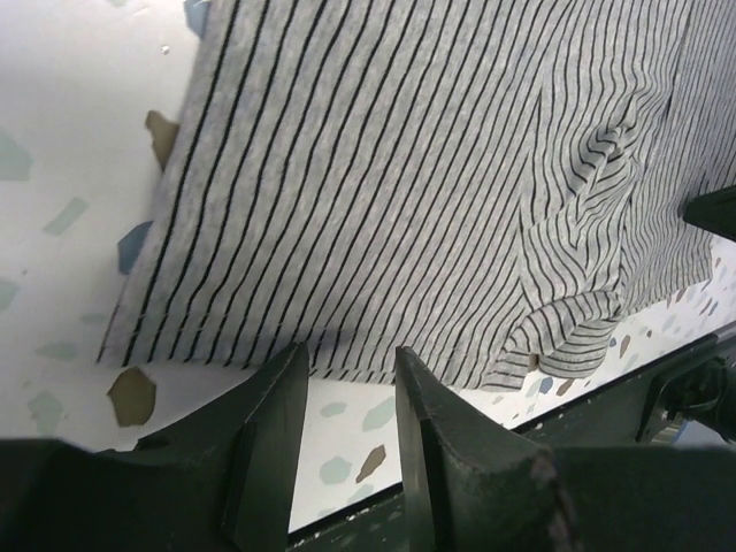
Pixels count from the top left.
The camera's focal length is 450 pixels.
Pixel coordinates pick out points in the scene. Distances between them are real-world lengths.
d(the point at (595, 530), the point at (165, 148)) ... 112 millimetres
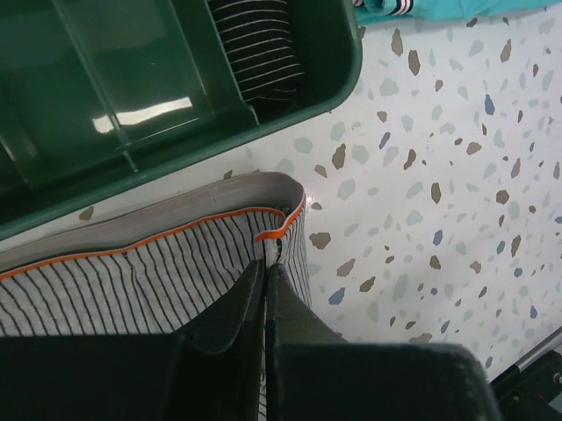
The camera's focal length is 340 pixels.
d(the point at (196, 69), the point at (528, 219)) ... 390 millimetres
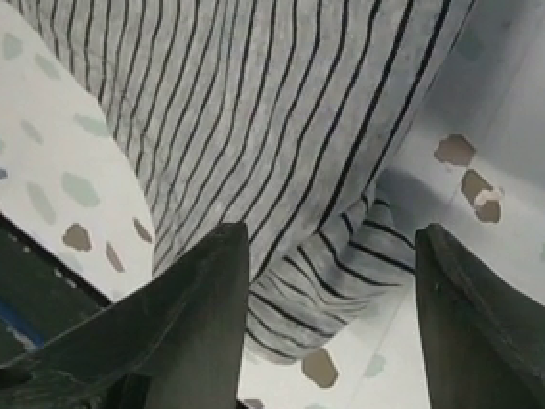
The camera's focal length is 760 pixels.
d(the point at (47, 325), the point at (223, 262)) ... 255 millimetres
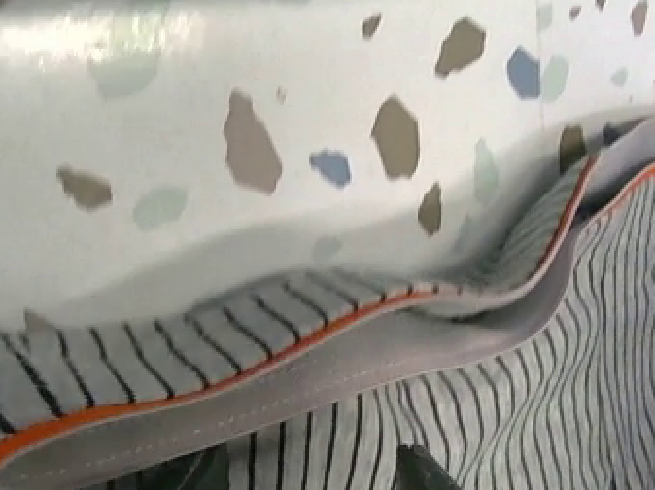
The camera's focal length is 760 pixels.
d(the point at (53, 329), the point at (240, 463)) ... 47 millimetres
